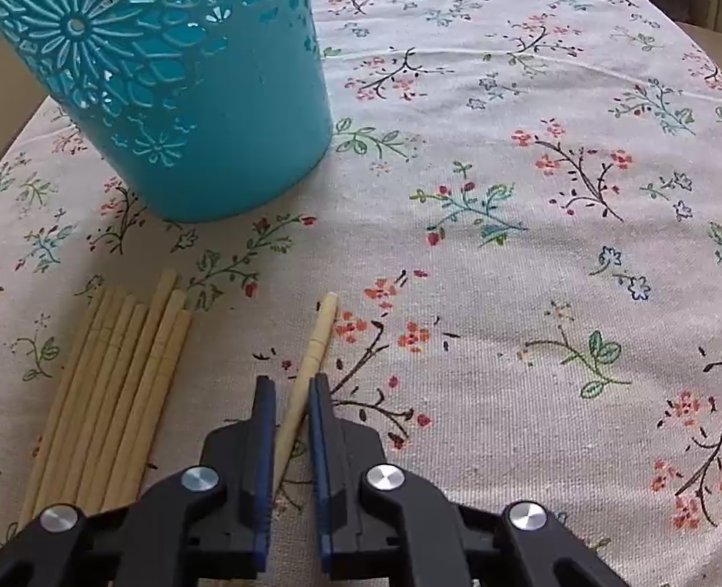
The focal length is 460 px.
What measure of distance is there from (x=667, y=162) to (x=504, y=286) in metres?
0.10

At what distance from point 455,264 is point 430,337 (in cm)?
2.8

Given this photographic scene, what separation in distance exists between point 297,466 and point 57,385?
4.00 inches

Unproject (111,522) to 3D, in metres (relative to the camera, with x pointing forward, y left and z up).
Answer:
(0.064, 0.043, -0.042)

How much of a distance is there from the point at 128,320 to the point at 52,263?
0.226 feet

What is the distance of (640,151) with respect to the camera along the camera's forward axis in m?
0.16

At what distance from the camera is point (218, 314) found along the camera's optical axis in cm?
15.1

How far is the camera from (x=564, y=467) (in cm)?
10.6

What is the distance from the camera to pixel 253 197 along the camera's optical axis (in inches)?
6.81

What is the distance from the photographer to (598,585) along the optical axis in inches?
2.07

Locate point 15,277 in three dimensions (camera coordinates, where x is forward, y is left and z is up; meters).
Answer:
(0.179, 0.172, 0.007)

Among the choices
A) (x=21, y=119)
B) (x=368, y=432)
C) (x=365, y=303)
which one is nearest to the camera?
(x=368, y=432)

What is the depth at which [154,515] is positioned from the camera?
0.06m

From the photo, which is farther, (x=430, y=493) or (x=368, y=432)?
(x=368, y=432)

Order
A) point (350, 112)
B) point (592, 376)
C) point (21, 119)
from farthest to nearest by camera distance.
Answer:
point (21, 119) → point (350, 112) → point (592, 376)

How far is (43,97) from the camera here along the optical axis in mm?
1140

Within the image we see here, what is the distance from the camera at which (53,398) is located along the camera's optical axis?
140 millimetres

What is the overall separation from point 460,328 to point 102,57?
134 millimetres

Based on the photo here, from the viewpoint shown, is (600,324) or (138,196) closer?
(600,324)

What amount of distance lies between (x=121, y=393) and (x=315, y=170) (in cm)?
11.6

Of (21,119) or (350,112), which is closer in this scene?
(350,112)

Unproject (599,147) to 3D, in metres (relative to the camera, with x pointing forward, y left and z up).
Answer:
(0.168, -0.104, 0.060)

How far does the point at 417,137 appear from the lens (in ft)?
0.61
